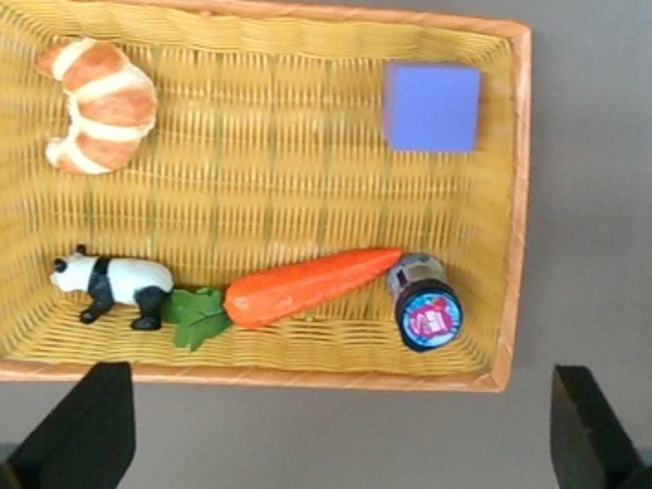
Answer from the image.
How far does the hand need to go straight ahead to be even with the tray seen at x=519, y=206?
Answer:
0.363 meters.
In the left-right direction, how far is the tray from the fingers?
Answer:
0.108 meters right.
